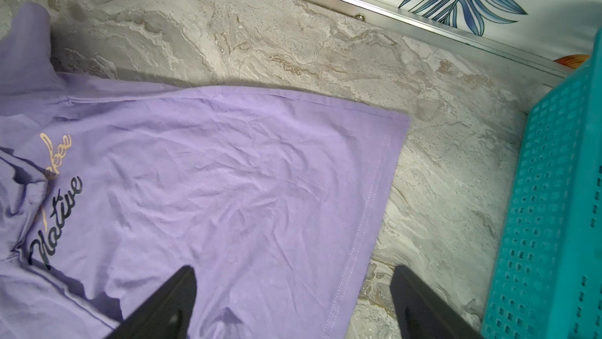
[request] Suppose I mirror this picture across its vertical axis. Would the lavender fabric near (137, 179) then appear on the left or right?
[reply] right
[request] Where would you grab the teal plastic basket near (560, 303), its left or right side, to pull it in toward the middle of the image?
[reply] left
